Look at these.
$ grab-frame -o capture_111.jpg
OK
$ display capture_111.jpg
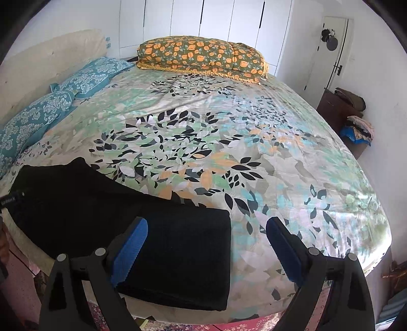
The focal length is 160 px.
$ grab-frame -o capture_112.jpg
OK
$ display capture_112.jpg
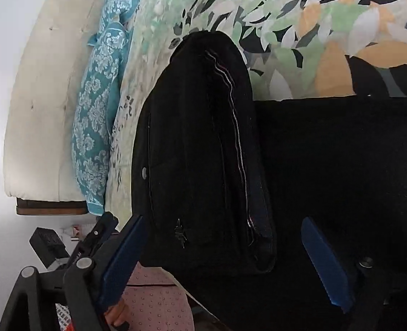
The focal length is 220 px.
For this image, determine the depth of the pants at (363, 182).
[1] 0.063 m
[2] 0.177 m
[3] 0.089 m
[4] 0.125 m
[3]

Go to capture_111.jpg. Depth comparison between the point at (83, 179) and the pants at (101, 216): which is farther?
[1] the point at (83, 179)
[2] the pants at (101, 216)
[1]

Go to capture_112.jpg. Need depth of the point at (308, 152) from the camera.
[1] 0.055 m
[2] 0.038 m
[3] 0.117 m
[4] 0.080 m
[3]

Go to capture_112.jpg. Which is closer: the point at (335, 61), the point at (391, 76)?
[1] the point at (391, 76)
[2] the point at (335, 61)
[1]

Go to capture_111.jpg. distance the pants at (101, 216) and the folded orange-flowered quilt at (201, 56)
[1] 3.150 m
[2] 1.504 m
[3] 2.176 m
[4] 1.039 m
[4]

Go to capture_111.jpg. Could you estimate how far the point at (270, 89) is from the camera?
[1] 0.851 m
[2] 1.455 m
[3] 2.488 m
[1]

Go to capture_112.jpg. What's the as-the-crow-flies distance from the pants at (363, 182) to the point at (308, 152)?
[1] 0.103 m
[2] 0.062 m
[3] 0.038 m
[3]

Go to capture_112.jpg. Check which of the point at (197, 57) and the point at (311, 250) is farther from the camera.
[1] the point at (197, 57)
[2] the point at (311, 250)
[1]

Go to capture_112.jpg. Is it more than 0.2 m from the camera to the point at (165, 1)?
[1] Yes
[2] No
[1]

